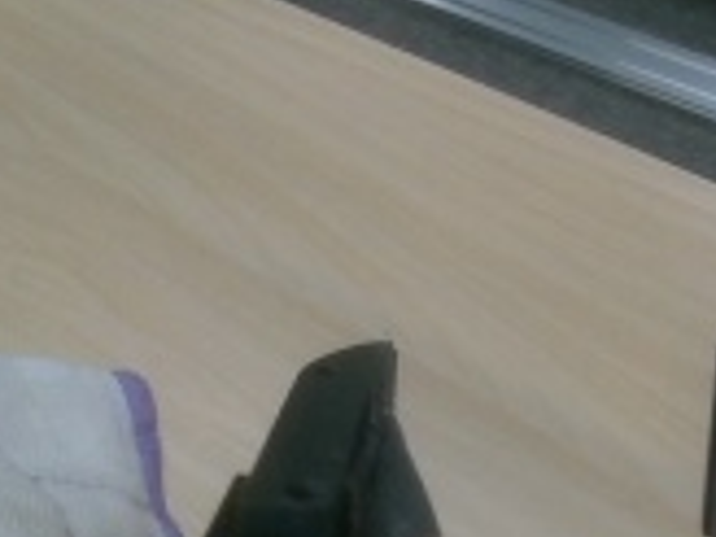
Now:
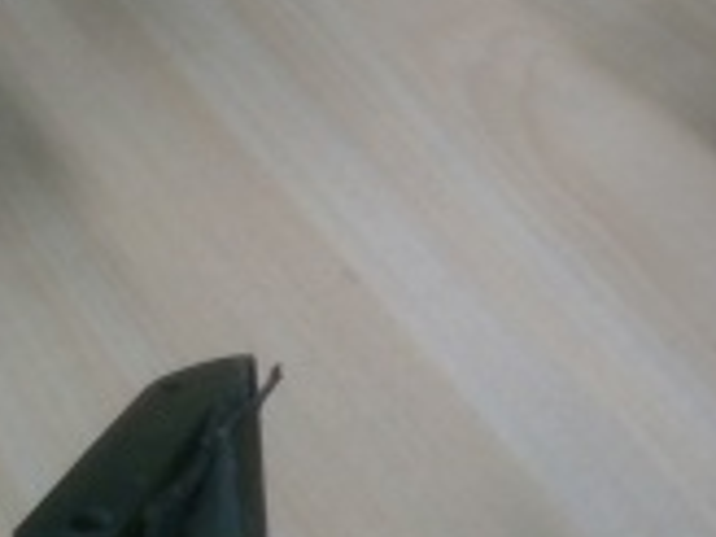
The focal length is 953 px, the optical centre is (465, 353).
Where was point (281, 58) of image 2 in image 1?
out of view
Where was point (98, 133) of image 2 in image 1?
out of view
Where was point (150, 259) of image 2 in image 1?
out of view
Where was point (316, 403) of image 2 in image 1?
out of view
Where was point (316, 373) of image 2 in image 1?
out of view
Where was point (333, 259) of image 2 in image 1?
out of view
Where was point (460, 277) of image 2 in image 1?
out of view
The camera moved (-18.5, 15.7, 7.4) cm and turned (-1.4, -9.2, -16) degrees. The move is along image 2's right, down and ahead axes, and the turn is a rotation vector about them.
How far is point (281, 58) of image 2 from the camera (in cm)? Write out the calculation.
Same point in image 1: out of view, so can't triangulate
Depth ≈ 23.9 cm
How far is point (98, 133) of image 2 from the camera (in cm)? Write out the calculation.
Same point in image 1: out of view, so can't triangulate
Depth ≈ 23.4 cm
